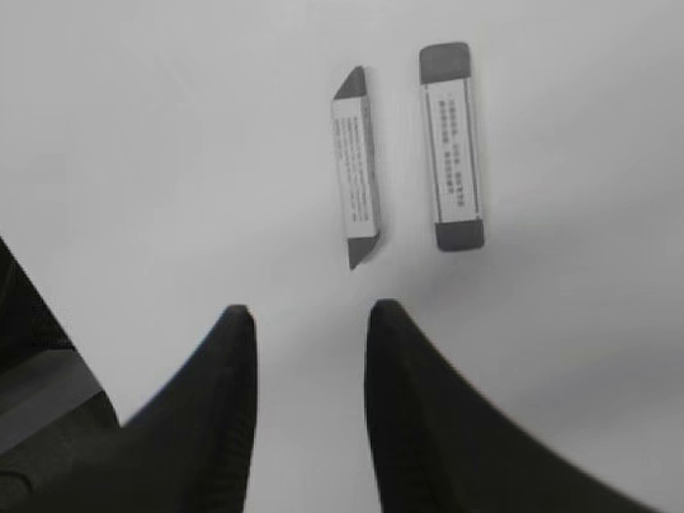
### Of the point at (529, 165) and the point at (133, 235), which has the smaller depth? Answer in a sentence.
Checking the point at (529, 165) against the point at (133, 235), the one with less depth is the point at (529, 165).

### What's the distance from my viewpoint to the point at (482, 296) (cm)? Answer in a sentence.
From the lens, the point at (482, 296) is about 22.0 centimetres away.

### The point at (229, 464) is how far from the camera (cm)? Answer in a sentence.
From the lens, the point at (229, 464) is about 9.3 centimetres away.

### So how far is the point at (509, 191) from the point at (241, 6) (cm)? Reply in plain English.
Straight-line distance, the point at (509, 191) to the point at (241, 6): 10.8 centimetres.

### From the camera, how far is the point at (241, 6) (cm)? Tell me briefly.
The point at (241, 6) sits 20.3 centimetres from the camera.

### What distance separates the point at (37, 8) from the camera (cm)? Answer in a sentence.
Relative to the camera, the point at (37, 8) sits at a depth of 21.6 centimetres.

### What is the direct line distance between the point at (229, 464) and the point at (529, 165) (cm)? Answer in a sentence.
The straight-line distance between the point at (229, 464) and the point at (529, 165) is 14.7 centimetres.

